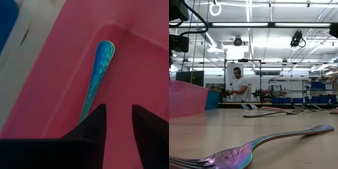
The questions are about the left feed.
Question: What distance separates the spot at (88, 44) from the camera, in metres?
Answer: 0.177 m

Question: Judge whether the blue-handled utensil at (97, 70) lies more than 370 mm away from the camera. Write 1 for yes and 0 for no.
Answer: 0

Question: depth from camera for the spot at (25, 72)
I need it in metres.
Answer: 0.194 m

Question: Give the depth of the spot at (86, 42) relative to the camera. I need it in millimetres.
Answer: 178 mm

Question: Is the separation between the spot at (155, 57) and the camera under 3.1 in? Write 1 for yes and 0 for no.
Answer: 0

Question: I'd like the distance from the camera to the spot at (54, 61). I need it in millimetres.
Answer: 186 mm

